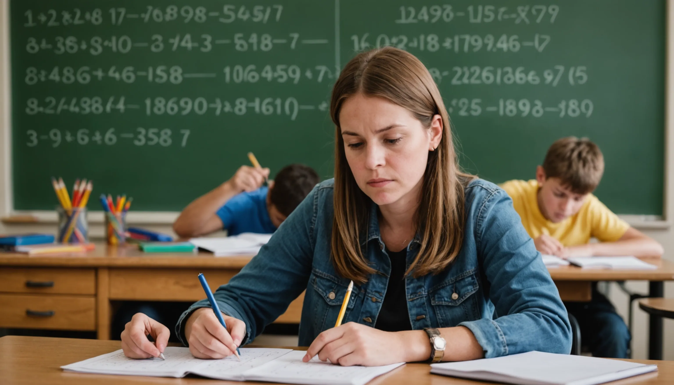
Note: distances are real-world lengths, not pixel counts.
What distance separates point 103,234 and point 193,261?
4.82 feet

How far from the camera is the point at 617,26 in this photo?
3084mm

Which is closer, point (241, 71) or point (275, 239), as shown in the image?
point (275, 239)

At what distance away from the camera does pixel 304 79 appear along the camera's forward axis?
3303 millimetres

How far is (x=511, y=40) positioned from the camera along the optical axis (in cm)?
317

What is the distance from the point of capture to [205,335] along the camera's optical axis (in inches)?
39.6

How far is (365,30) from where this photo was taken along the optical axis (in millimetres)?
3254

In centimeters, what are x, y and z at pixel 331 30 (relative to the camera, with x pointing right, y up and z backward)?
(-3, 86, -327)

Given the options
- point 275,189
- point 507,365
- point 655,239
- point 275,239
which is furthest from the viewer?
point 655,239

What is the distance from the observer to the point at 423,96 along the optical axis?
1.19m

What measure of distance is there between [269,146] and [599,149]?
169 centimetres

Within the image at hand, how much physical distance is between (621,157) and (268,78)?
185 centimetres

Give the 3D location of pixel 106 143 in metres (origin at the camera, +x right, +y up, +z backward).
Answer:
(-1.27, 0.27, -3.41)

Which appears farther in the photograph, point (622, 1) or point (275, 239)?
point (622, 1)

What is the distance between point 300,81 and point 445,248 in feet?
7.39

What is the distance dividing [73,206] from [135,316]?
1.80 metres

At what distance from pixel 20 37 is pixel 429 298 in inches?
124

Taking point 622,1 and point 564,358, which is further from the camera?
point 622,1

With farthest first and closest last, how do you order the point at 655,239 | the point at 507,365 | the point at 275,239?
the point at 655,239 → the point at 275,239 → the point at 507,365

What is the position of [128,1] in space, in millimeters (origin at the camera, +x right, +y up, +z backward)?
(-1139, 1042, -3389)

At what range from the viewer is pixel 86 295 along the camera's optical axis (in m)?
2.24

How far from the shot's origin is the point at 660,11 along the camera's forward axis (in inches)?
120

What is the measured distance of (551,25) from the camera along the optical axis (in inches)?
124
